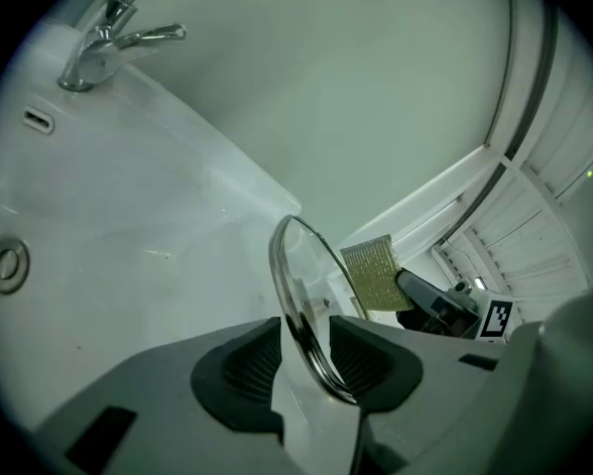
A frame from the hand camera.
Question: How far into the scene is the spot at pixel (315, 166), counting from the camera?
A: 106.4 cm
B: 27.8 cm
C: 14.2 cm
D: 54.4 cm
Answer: D

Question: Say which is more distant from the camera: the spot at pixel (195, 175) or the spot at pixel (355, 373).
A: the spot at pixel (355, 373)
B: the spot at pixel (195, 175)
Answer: B

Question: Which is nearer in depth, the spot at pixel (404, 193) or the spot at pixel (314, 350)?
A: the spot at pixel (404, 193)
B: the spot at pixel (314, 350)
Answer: B

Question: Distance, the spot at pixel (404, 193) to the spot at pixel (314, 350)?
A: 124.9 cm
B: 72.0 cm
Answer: A

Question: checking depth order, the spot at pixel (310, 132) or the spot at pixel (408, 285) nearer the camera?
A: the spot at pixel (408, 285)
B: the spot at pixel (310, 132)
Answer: A

